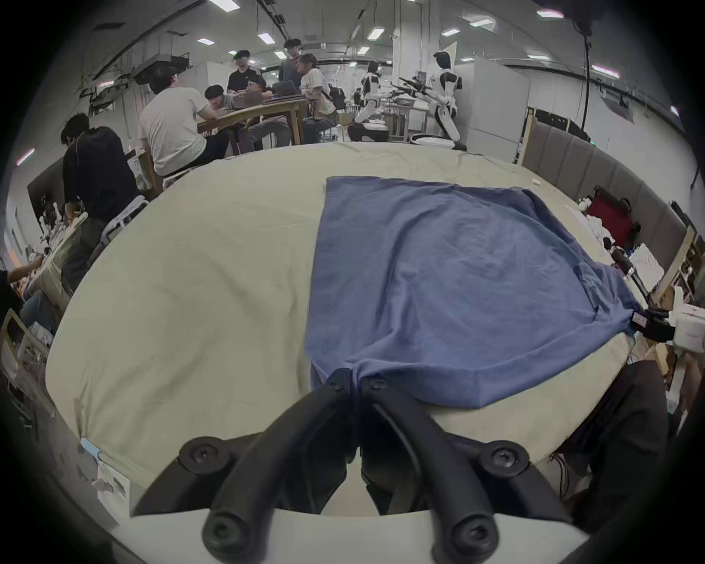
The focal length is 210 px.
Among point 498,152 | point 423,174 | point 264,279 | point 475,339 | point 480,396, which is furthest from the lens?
point 498,152

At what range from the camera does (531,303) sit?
210mm

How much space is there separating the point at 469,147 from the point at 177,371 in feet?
11.938

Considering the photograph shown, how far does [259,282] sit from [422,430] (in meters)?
0.230

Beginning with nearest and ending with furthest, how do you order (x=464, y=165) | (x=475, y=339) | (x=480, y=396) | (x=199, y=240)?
1. (x=480, y=396)
2. (x=475, y=339)
3. (x=199, y=240)
4. (x=464, y=165)

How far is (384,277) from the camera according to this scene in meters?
0.238

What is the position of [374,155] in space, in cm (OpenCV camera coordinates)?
(7.6, -44.7, 64.8)

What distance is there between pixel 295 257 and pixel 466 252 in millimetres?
238

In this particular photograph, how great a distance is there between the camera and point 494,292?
22.4cm

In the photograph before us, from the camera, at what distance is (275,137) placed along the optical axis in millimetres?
1819

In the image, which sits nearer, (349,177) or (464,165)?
(349,177)

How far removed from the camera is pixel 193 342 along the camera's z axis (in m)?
0.178

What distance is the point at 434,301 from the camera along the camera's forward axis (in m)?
0.216

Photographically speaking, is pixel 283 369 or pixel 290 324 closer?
pixel 283 369

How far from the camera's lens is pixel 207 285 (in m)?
0.233

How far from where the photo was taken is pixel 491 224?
33.0cm

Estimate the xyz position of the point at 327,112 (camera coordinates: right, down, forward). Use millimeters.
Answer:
(-257, -1735, 1657)

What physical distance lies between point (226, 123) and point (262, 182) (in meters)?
1.441

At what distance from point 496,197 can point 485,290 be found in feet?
1.081

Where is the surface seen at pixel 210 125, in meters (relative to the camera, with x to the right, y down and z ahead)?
(-1.142, -1.265, 1.094)

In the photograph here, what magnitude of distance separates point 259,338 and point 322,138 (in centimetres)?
219.0

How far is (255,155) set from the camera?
0.769 meters

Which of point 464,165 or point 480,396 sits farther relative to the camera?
point 464,165
